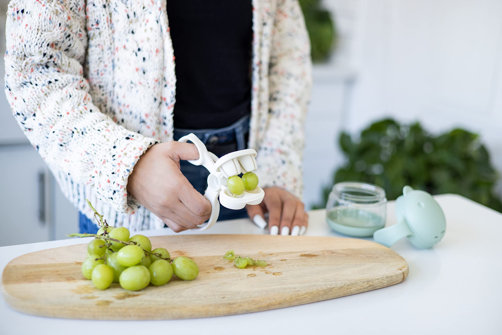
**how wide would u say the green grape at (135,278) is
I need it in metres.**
0.019 m.

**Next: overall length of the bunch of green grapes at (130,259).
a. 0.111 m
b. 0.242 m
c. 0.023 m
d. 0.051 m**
a.

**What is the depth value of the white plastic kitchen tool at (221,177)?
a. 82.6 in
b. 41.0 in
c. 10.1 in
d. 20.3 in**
d.

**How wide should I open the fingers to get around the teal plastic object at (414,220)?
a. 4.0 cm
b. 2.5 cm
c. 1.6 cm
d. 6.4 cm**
d.

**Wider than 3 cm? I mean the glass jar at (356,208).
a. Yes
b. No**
a.

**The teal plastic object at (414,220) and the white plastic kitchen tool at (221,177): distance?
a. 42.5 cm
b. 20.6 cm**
b.

